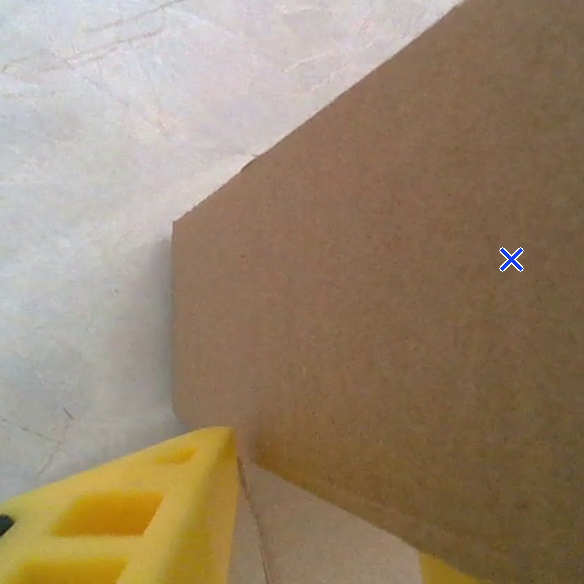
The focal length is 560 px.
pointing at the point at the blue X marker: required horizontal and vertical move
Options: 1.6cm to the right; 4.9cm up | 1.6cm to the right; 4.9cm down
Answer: 1.6cm to the right; 4.9cm up
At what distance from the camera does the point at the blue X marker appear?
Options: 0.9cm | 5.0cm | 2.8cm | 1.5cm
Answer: 5.0cm
